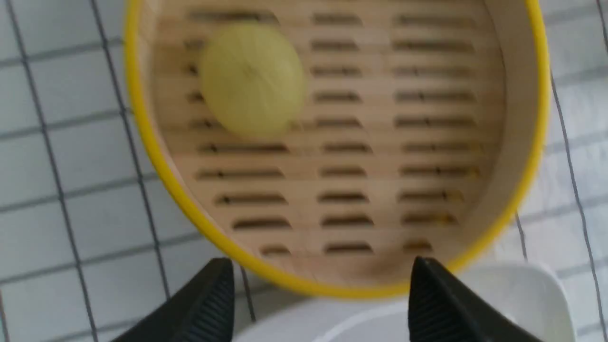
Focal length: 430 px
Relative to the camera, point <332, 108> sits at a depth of 24.8 cm.
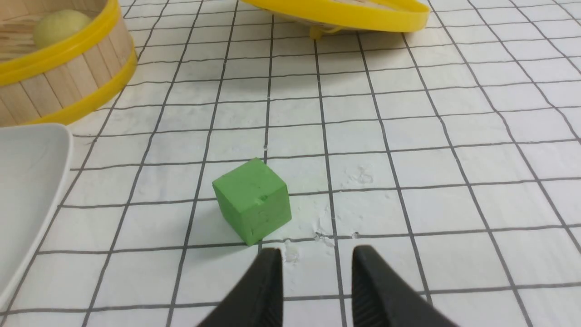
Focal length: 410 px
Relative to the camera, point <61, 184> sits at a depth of 28.5 cm.
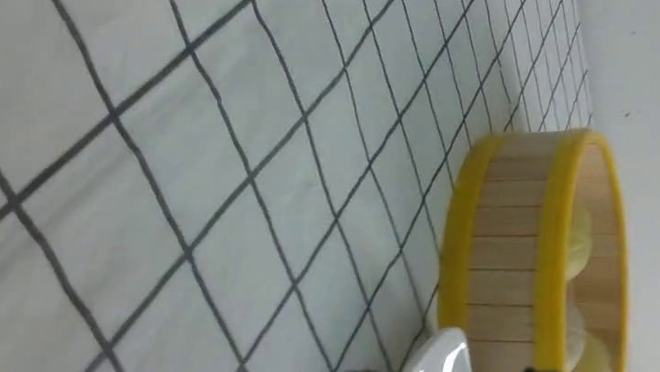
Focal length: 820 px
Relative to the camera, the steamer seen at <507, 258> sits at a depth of 41.3 cm.
